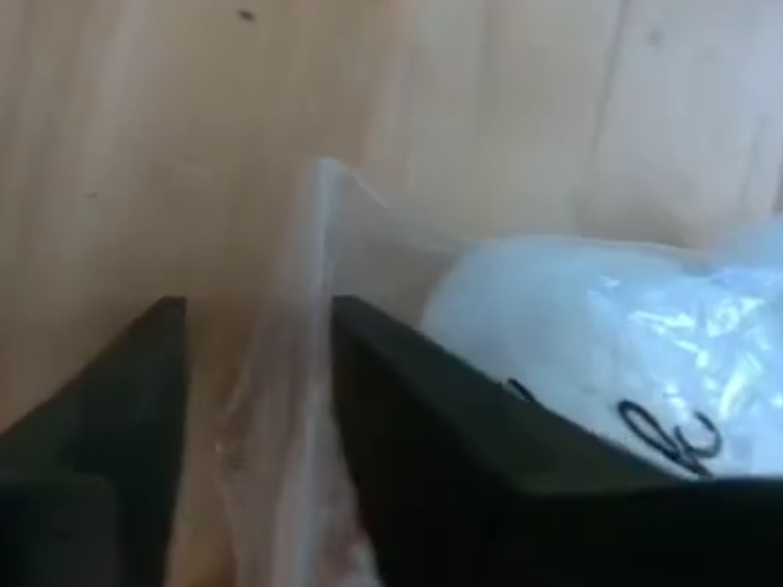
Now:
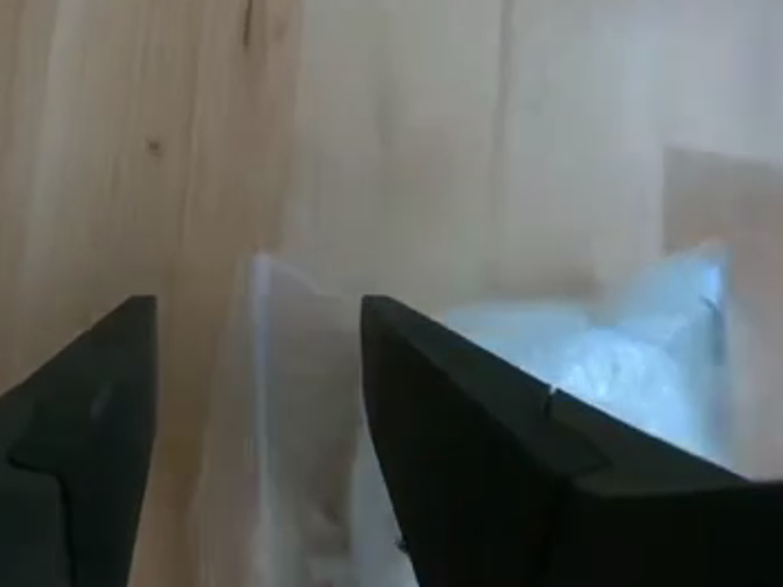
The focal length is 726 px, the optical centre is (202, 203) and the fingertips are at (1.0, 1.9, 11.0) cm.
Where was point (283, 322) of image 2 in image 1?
[346, 241]
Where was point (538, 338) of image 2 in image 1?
[614, 278]
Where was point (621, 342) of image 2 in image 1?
[714, 293]
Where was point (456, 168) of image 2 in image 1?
[560, 87]
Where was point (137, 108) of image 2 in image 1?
out of view
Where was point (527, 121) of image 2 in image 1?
[646, 56]
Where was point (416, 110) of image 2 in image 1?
[528, 13]
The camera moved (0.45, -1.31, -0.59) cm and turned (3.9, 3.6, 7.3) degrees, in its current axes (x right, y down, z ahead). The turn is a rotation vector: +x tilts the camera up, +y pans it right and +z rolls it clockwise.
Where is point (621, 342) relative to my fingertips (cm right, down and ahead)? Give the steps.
Same point in image 1: (714, 293)
Lens distortion: small
With the camera's turn undone = (714, 293) rotated by (-3.9, -3.6, -7.3) degrees = (662, 278)
Shift in y = 278 - 342 = -64 px
Pixels from centre = 278 - 203 = 75 px
Depth = (focal length * move down - pixels from centre * move ahead) / shift = (726 * (-1.31) - 75 * (-0.59)) / (-64) = (-951.06 - (-44.25)) / (-64) = -906.81 / (-64) = 14.2 cm
Right of the camera = (x - centre x) * depth / focal length = (621 - 202) * 14.2 / 726 = 8.2 cm
Down from the camera = (y - centre y) * depth / focal length = (342 - 203) * 14.2 / 726 = 2.7 cm
Offset = (right, down, depth) - fingertips = (8.2, 2.7, 14.2) - (1.0, 1.9, 11.0) = (7.2, 0.8, 3.2) cm
Is that point where the fingertips would close? no
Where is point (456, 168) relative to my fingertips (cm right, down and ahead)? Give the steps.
Same point in image 1: (560, 87)
Lens distortion: small
With the camera's turn undone = (560, 87) rotated by (-3.9, -3.6, -7.3) degrees = (488, 100)
Shift in y = 100 - 168 = -68 px
Pixels from centre = 100 - 203 = -103 px
Depth = (focal length * move down - pixels from centre * move ahead) / shift = (726 * (-1.31) - (-103) * (-0.59)) / (-68) = (-951.06 - 60.77) / (-68) = -1011.83 / (-68) = 14.9 cm
Right of the camera = (x - centre x) * depth / focal length = (456 - 202) * 14.9 / 726 = 5.2 cm
Down from the camera = (y - centre y) * depth / focal length = (168 - 203) * 14.9 / 726 = -0.7 cm
Offset = (right, down, depth) - fingertips = (5.2, -0.7, 14.9) - (1.0, 1.9, 11.0) = (4.2, -2.6, 3.9) cm
Is that point where the fingertips would close? no
